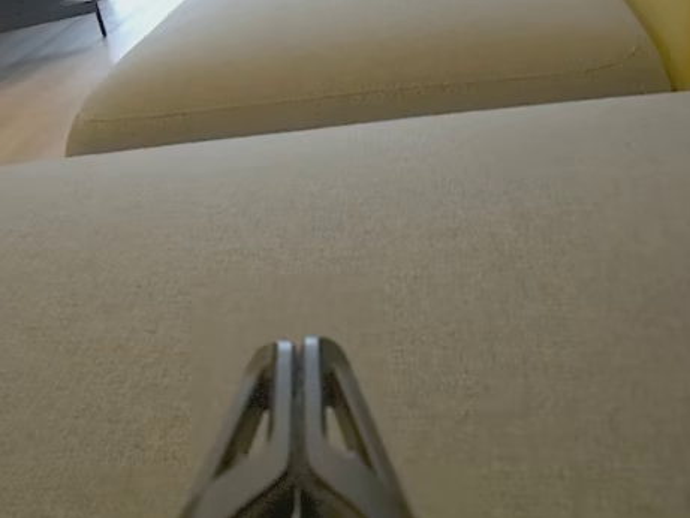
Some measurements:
> Tell me the distance from the camera to the spot at pixel 585,310. I need it in cm.
~27 cm
> the spot at pixel 490,225 further than 70 cm from cam
Return a boolean.
false
> I'd like the distance from the camera to the spot at pixel 421,219. I need it in cm.
~33 cm
> i need the depth for the spot at pixel 66,375
I need it in cm.
~27 cm
> Range to the spot at pixel 660,451? I need it in cm.
~21 cm
> distance from the spot at pixel 66,375 to the spot at pixel 585,310? I need it in cm.
~19 cm
> How much distance separates the camera from the spot at pixel 201,274? I need it in cm.
~32 cm
